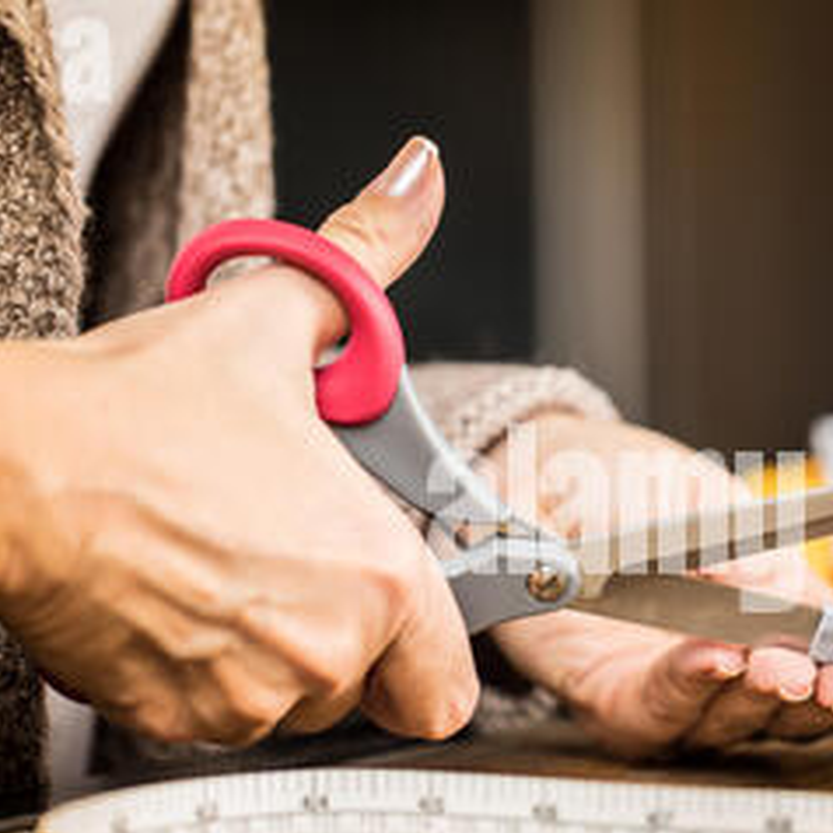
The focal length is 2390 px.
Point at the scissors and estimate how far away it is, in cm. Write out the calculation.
Pixel: (526, 547)
Edge pixels: (169, 295), (820, 610)
Apparent size = √((820 − 169)² + (610 − 295)²) = 723 px
Physical size ≈ 16.0 cm
Distance = focal length × physical size / apparent size = 2390 × 16.0 / 723 = 52.9 cm
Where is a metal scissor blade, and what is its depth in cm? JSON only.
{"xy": [785, 519], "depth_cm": 53.3}
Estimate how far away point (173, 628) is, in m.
0.480
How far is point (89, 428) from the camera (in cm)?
46.3
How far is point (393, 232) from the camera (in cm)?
51.5
